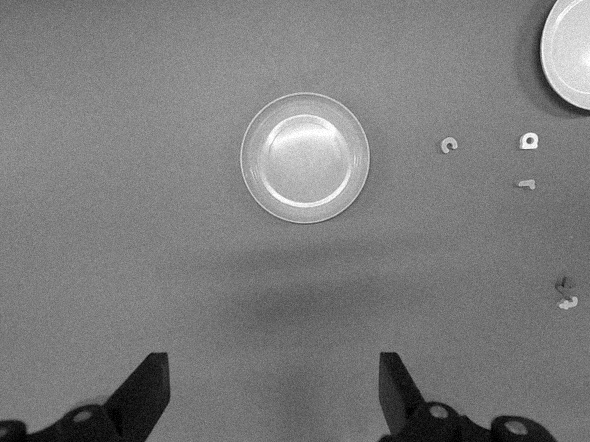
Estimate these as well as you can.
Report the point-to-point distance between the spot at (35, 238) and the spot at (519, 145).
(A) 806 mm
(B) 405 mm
(A) 806 mm
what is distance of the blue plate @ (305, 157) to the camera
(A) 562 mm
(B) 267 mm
(A) 562 mm
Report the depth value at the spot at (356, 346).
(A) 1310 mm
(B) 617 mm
(B) 617 mm
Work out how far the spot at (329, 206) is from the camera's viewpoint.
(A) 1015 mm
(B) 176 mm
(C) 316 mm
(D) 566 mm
(D) 566 mm
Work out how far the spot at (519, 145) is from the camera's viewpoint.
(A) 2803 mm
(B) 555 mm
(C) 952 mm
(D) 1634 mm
(B) 555 mm
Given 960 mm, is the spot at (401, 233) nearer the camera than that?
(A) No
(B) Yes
(B) Yes
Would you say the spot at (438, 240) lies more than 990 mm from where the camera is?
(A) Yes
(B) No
(B) No
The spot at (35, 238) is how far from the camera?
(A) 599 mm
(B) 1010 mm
(A) 599 mm
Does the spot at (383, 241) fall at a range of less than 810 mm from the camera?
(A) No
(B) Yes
(B) Yes
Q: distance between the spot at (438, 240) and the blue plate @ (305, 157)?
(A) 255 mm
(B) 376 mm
(A) 255 mm
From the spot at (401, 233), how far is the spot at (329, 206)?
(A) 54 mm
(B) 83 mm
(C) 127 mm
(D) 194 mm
(C) 127 mm
